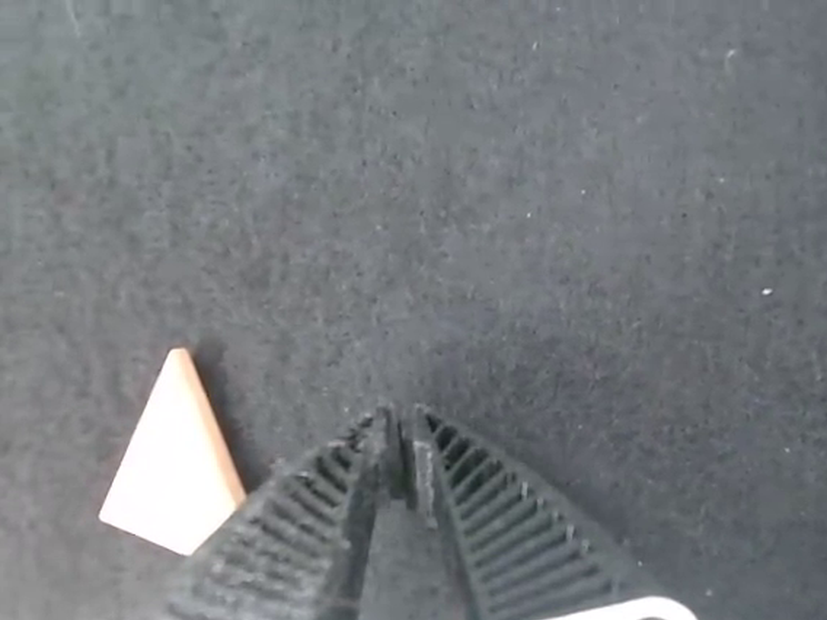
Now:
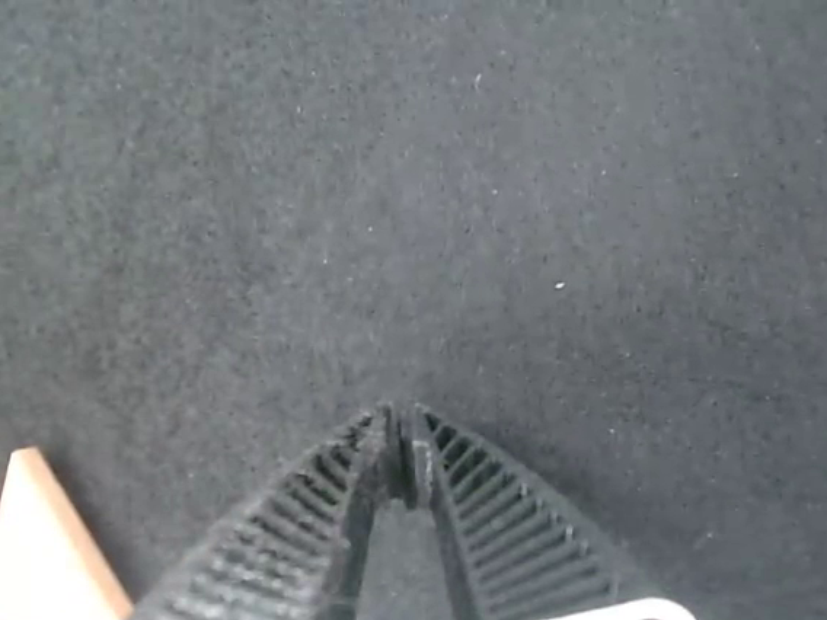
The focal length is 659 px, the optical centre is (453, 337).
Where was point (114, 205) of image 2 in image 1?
[317, 108]
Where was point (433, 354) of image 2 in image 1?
[621, 335]
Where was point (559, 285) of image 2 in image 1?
[767, 292]
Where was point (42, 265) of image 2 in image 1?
[226, 155]
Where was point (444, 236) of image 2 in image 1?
[660, 215]
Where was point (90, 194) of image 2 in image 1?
[293, 89]
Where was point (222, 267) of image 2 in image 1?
[419, 198]
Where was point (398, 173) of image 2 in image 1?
[625, 139]
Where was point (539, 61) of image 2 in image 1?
[798, 53]
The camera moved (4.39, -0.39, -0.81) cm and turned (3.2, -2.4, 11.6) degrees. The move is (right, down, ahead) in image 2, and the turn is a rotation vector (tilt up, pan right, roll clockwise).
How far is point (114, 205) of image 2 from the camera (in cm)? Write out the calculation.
Same point in image 1: (317, 108)
Lens distortion: small
Corrected for the turn = (317, 108) rotated by (-3.2, 2.4, -11.6) degrees = (309, 178)
Shift in x = 309 − 114 = 195 px
Pixels from centre = 309 − 453 = -144 px
Depth = (focal length × move right − pixels from centre × move ahead) ÷ shift = (659 × 4.39 − (-144) × (-0.81)) ÷ 195 = (2893.01 − 116.64) ÷ 195 = 2776.37 ÷ 195 = 14.2 cm
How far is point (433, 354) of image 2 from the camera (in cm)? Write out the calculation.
Same point in image 1: (621, 335)
Lens distortion: small
Corrected for the turn = (621, 335) rotated by (-3.2, 2.4, -11.6) degrees = (650, 335)
Shift in x = 650 − 433 = 217 px
Pixels from centre = 650 − 453 = 197 px
Depth = (focal length × move right − pixels from centre × move ahead) ÷ shift = (659 × 4.39 − 197 × (-0.81)) ÷ 217 = (2893.01 − (-159.57)) ÷ 217 = 3052.58 ÷ 217 = 14.1 cm
